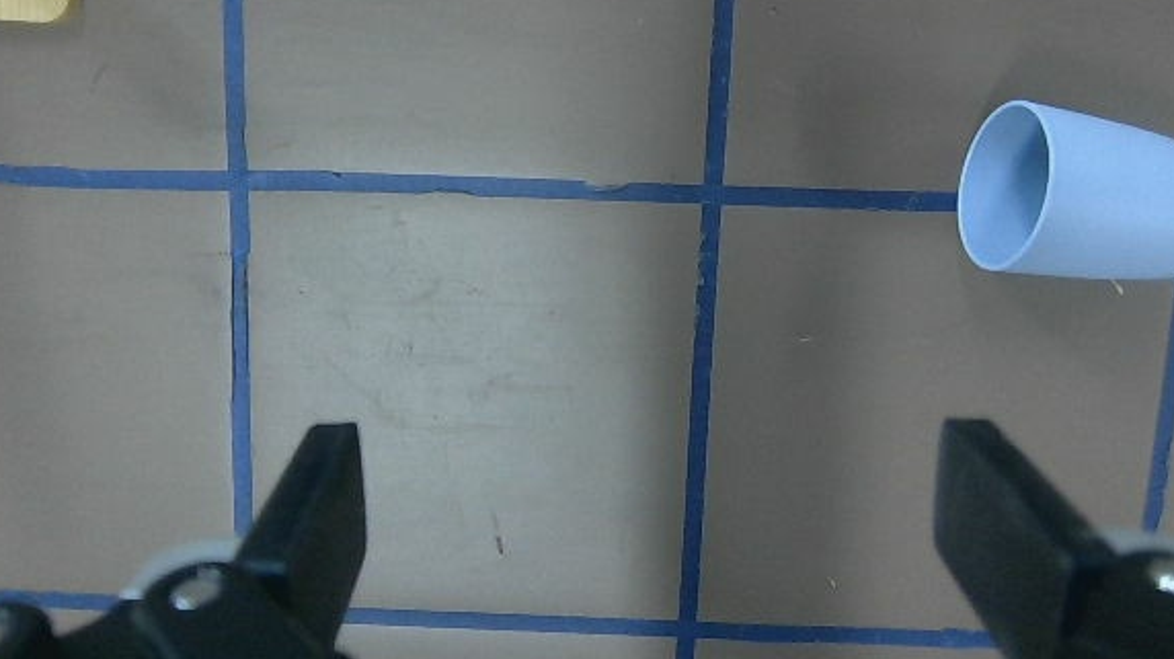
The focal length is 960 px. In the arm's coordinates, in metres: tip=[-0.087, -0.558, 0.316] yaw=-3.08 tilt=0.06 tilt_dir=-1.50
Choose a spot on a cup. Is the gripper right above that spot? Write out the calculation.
Cup: pixel (1070, 194)
Where the gripper would land: (618, 196)
Error right in the picture ≈ 0.188 m
Error up in the picture ≈ 0.007 m
Picture right, in the arm's axes = (cos(yaw), sin(yaw)) = (cos(-3.08), sin(-3.08)) = (-0.998, -0.062)
Picture up, in the arm's axes = (-sin(yaw), cos(yaw)) = (0.062, -0.998)
Move = error right × picture right + error up × picture up = 0.188 × (-0.998, -0.062) + 0.007 × (0.062, -0.998) = (-0.187, -0.019) m
Target = tip + move = (-0.087, -0.558) + (-0.187, -0.019) = (-0.274, -0.577) m
Distance to move = √((-0.187)² + (-0.019)²) = 0.188 m
Lined up (within 0.02 m)? 0.188 ≥ 0.02, so no
